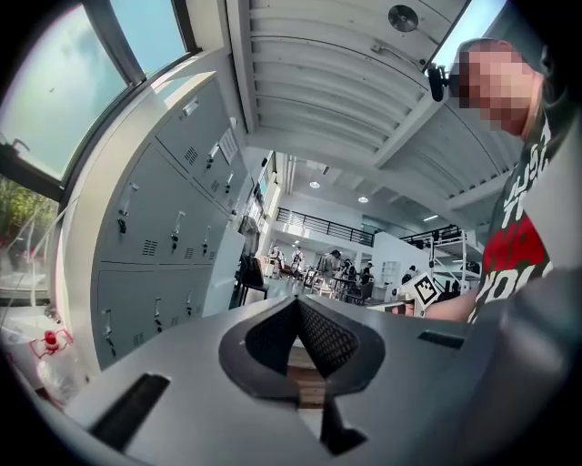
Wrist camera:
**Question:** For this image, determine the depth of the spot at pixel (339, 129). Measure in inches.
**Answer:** 60.1

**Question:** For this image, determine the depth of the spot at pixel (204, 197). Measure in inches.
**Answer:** 28.8

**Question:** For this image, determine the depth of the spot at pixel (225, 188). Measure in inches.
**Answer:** 37.2

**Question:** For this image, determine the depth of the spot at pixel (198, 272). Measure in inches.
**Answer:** 33.3

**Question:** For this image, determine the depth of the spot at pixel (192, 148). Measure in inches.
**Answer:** 19.8

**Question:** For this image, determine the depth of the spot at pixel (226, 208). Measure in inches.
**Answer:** 41.9

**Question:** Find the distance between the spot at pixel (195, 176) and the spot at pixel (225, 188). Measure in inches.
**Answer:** 13.9

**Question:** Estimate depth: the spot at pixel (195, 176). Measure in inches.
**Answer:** 23.4

